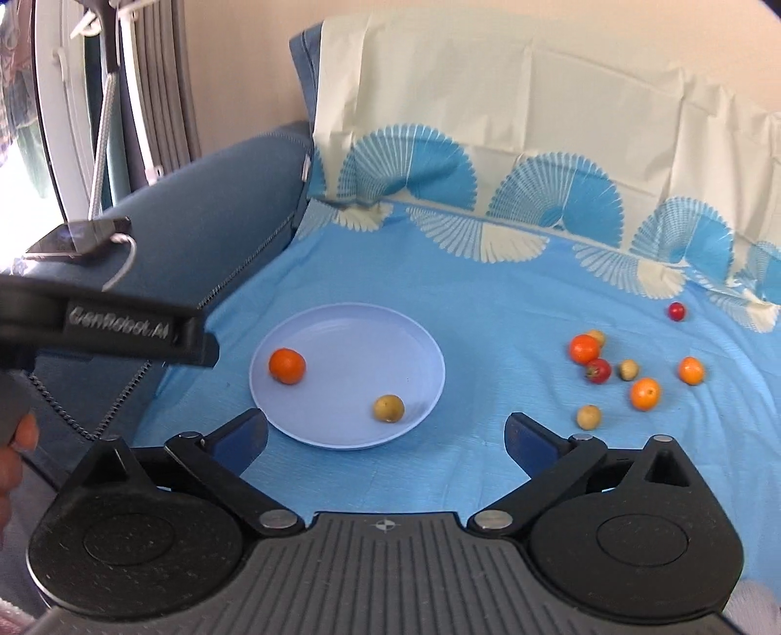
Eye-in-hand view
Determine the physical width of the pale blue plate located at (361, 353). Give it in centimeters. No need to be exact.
Roughly 19 cm.
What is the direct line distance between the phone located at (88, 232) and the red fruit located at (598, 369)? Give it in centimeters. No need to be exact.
Roughly 58 cm.
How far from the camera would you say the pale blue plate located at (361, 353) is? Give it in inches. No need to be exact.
Roughly 15 in.
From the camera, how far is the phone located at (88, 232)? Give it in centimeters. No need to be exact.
Roughly 28 cm.
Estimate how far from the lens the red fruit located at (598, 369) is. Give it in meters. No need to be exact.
Roughly 0.36 m.
